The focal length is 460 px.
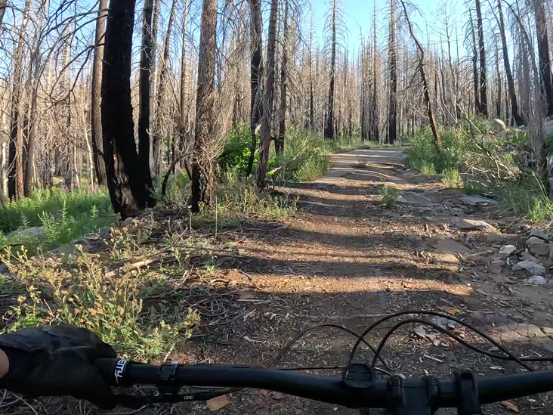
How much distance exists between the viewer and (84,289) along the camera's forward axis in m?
3.49

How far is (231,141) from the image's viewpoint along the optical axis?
864 cm

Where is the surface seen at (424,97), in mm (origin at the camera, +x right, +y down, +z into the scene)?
(5061, -3750, 15237)

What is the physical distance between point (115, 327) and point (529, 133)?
25.6ft

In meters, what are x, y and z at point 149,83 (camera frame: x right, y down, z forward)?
(-2.14, -2.14, 8.18)

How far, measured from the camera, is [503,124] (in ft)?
53.4

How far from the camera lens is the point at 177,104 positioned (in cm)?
699

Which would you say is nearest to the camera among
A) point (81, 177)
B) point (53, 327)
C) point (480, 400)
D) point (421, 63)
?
point (480, 400)

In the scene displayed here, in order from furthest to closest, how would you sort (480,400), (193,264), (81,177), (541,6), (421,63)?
(81,177) → (421,63) → (541,6) → (193,264) → (480,400)

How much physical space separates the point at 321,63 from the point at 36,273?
3222cm

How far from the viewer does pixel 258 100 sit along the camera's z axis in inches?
308

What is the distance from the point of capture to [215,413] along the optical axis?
2593 millimetres

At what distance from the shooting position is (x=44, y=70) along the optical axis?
16.1ft

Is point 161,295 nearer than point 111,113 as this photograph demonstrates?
Yes

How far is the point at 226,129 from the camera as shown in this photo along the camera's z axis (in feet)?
21.2

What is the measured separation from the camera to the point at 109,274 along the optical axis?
363cm

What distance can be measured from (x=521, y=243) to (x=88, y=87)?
13.8 meters

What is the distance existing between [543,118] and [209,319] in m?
7.15

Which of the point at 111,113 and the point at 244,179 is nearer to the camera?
the point at 111,113

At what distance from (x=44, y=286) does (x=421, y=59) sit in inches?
520

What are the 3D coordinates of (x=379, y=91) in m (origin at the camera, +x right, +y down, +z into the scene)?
(9.46, -10.57, 41.11)

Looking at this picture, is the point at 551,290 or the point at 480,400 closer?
the point at 480,400

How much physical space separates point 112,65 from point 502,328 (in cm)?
544
